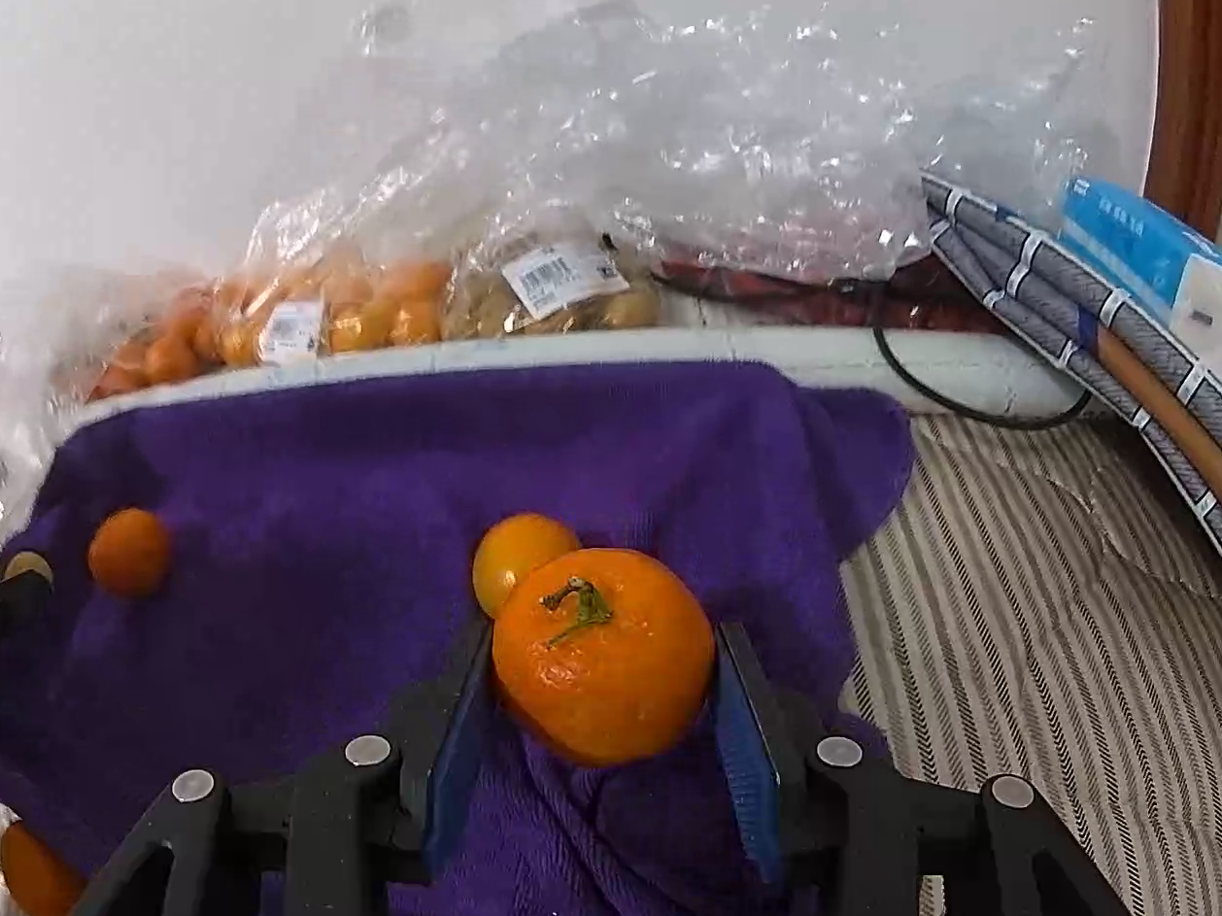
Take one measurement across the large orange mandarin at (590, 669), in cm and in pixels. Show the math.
Physical size ~ 3.8 cm
Opposite edges: (531, 729), (680, 580)
Size in pixels = sqrt((680 - 531)**2 + (729 - 580)**2) = 211 px
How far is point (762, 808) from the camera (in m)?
0.07
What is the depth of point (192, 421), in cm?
24.5
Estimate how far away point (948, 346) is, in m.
0.22
